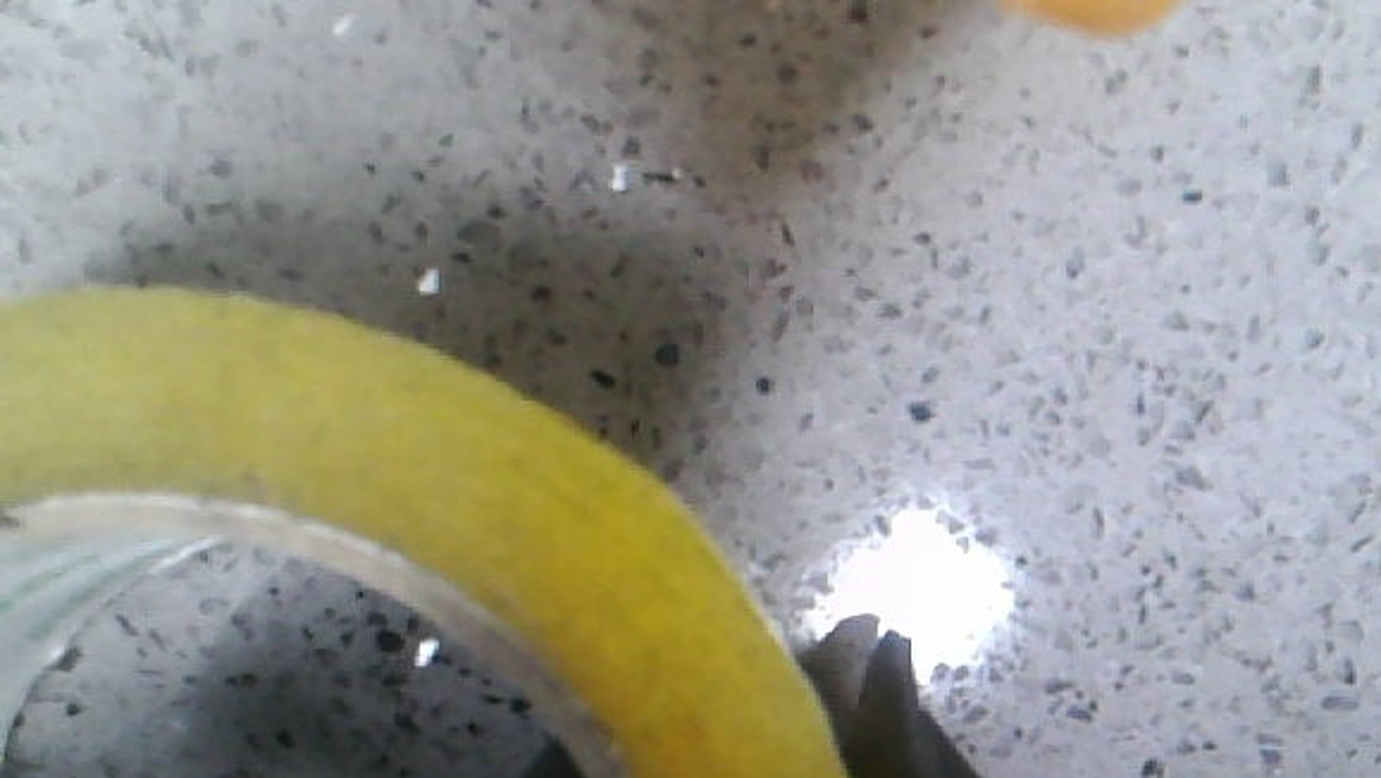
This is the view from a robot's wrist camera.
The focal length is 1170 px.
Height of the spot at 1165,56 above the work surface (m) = 0.000
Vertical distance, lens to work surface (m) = 0.133
